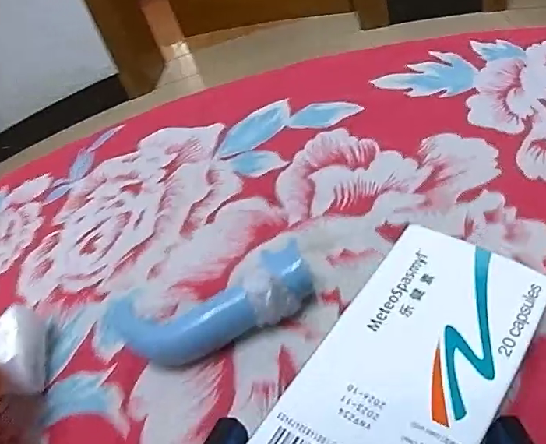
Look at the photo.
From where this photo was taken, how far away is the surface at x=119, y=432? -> About 14.9 cm from the camera.
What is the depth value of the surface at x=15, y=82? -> Estimated at 165.8 cm.
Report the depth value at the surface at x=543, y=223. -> Roughly 15.3 cm.
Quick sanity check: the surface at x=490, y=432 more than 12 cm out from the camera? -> No
